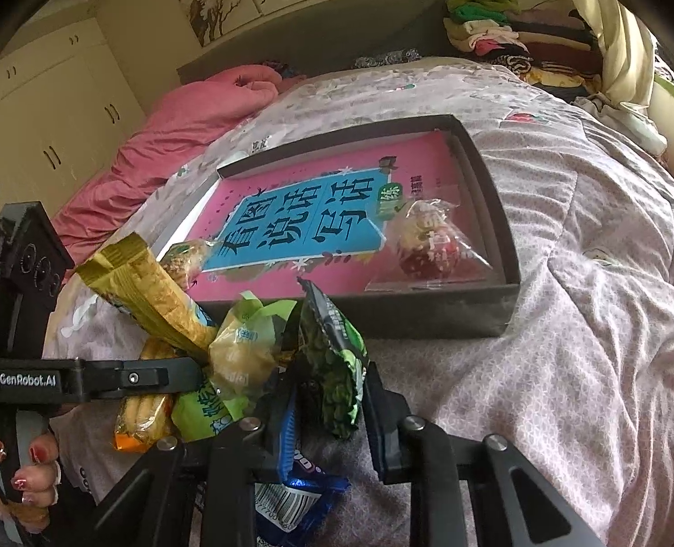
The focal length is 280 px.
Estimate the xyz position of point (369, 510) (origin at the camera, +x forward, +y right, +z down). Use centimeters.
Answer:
(8.1, 1.4, 9.5)

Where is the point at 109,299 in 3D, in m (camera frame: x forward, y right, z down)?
(0.086, -0.095, 0.008)

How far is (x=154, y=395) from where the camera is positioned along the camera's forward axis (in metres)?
0.112

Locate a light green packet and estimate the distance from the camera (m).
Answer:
[242, 345], 0.109 m

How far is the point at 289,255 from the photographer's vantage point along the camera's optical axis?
0.643ft

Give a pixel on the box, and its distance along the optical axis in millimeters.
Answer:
[427,309], 111 millimeters

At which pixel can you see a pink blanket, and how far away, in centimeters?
(178,133), 61.6 centimeters

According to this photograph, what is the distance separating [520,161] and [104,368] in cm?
33.2

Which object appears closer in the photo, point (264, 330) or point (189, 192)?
point (264, 330)

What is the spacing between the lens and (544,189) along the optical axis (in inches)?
6.62

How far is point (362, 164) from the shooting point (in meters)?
0.259

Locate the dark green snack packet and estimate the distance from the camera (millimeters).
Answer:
(336, 358), 92 millimeters

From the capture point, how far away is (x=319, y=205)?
0.229m

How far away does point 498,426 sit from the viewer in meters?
0.086

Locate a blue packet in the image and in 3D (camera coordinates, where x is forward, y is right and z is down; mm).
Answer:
[291,494], at (78, -17, 82)

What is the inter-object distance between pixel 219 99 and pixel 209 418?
0.866 m

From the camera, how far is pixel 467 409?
96 mm

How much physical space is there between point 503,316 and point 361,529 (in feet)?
0.359

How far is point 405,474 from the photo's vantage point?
0.199 ft

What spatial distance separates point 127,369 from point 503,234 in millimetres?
193

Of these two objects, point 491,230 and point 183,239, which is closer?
point 491,230
